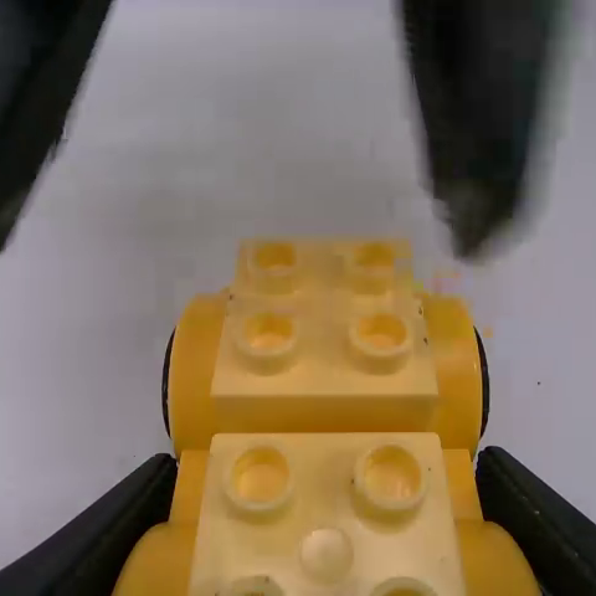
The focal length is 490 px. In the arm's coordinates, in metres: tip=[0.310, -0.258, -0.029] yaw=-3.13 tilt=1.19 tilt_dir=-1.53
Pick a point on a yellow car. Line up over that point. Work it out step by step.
Yellow car: pixel (327, 391)
Spot straight below the gripper: (327, 478)
Offset right in the image ≈ 0.002 m
Offset up in the image ≈ 0.000 m
Image right, in the arm's axes = (cos(yaw), sin(yaw)) = (cos(-3.13), sin(-3.13)) = (-1.000, -0.012)
Image up, in the arm's axes = (-sin(yaw), cos(yaw)) = (0.012, -1.000)
Move = offset right × image right + offset up × image up = 0.002 × (-1.000, -0.012) + 0.000 × (0.012, -1.000) = (-0.002, 0.000) m
Goal = tip + move = (0.310, -0.258) + (-0.002, 0.000) = (0.308, -0.258) m
Distance to move = √((-0.002)² + 0.000²) = 0.002 m
Lined up to begin with (within 0.02 m)? 0.002 < 0.02, so yes
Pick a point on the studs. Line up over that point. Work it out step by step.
Studs: pixel (383, 335)
Spot straight below the gripper: (327, 478)
Offset right in the image ≈ 0.010 m
Offset up in the image ≈ 0.011 m
Image right, in the arm's axes = (cos(yaw), sin(yaw)) = (cos(-3.13), sin(-3.13)) = (-1.000, -0.012)
Image up, in the arm's axes = (-sin(yaw), cos(yaw)) = (0.012, -1.000)
Move = offset right × image right + offset up × image up = 0.010 × (-1.000, -0.012) + 0.011 × (0.012, -1.000) = (-0.010, -0.011) m
Goal = tip + move = (0.310, -0.258) + (-0.010, -0.011) = (0.300, -0.269) m
Distance to move = √((-0.010)² + (-0.011)²) = 0.015 m
Lined up to begin with (within 0.02 m)? 0.015 < 0.02, so yes
